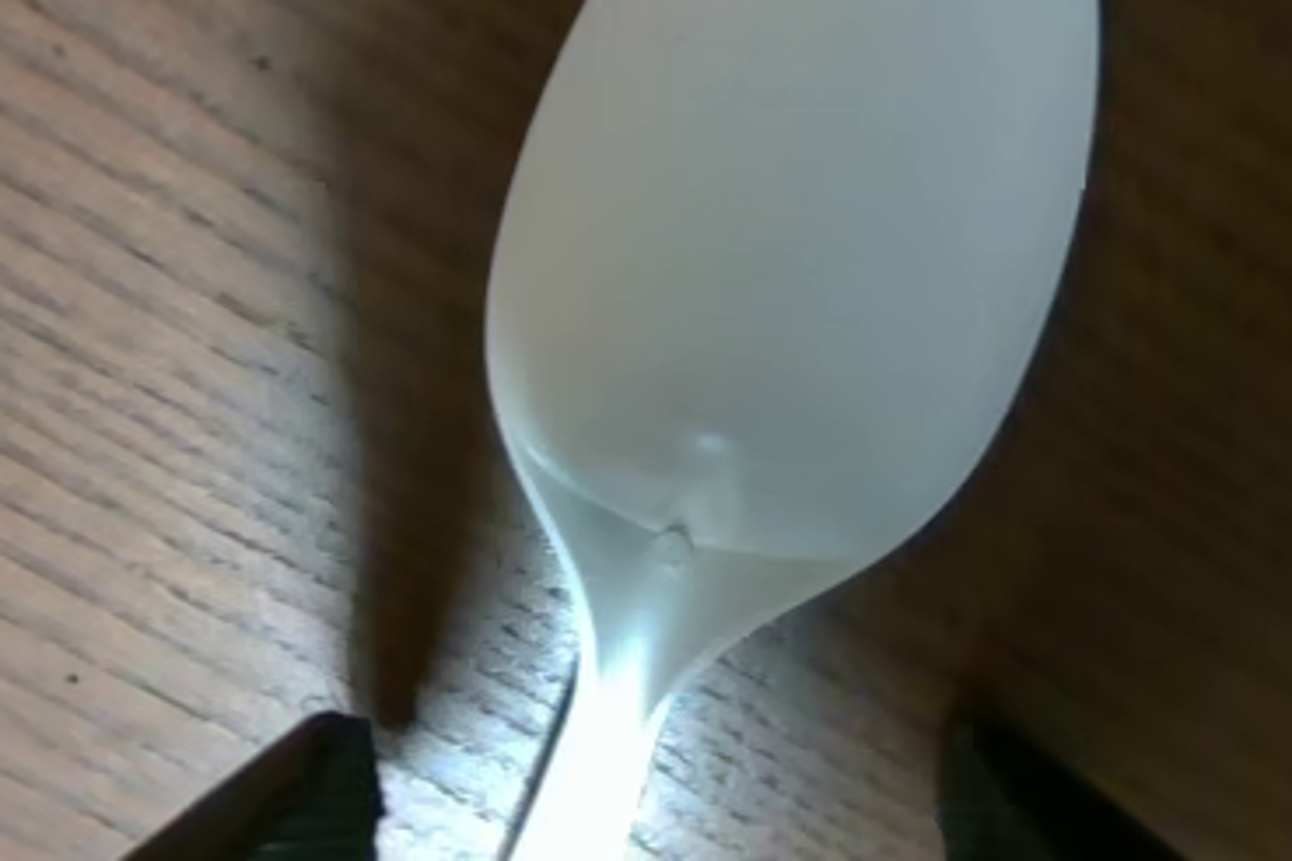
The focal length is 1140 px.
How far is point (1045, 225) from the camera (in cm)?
7.8
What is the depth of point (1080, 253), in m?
0.079
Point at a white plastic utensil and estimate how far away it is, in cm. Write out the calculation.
Location: (803, 159)
Endpoints: (490, 295), (985, 447)
Size in pixels = √((985 − 490)² + (447 − 295)²) = 518 px
Real size ≈ 3.8 cm
Distance from the camera = focal length × real size ÷ size in pixels = 1140 × 3.8 ÷ 518 = 8.4 cm
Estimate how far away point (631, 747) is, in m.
0.098
